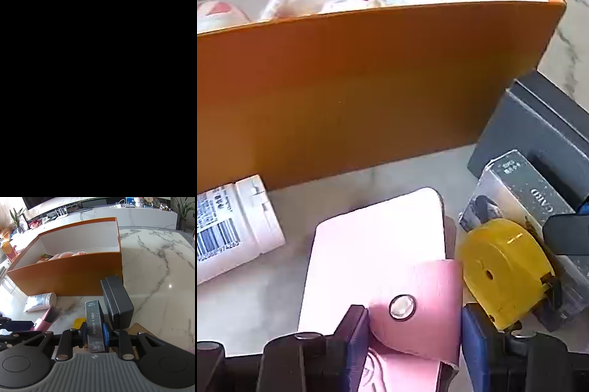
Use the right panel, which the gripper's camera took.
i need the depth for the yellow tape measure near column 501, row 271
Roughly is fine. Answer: 22 cm.
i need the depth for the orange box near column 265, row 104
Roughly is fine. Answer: 21 cm.
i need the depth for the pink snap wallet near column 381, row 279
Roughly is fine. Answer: 16 cm.
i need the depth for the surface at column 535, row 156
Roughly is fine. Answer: 25 cm.
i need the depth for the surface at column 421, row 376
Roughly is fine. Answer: 14 cm.
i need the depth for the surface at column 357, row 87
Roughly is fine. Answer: 22 cm.
